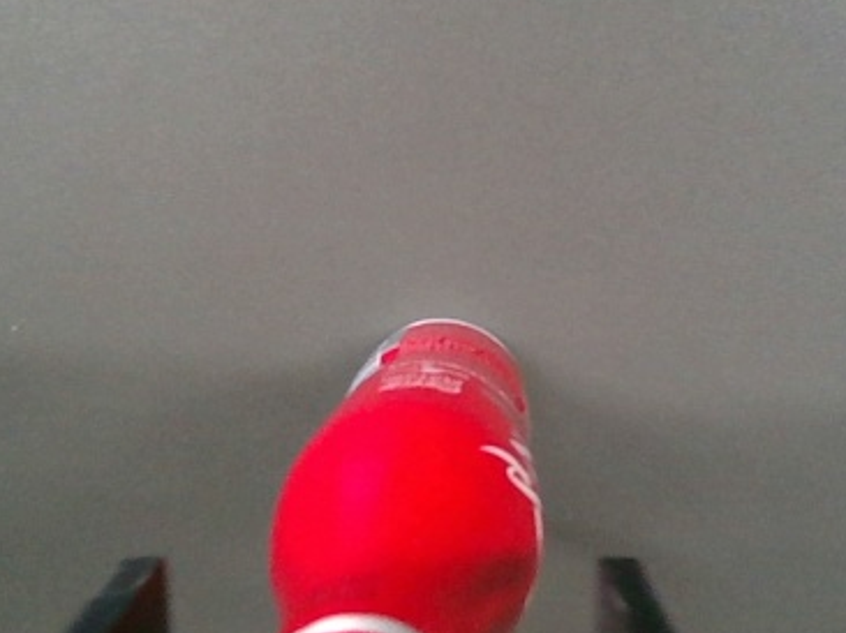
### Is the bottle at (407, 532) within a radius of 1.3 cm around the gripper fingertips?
Nope.

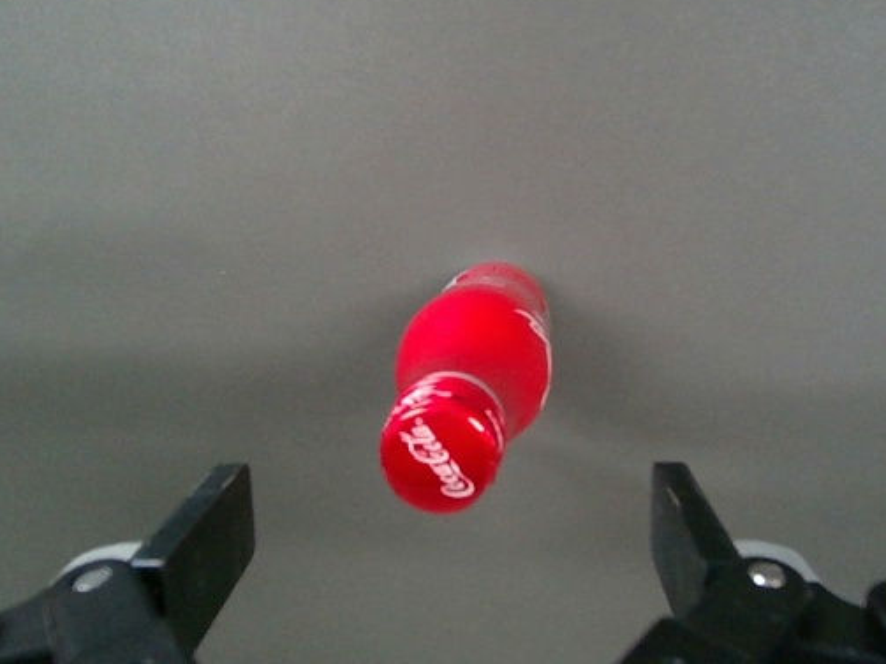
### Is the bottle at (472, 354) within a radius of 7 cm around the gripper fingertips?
Yep.

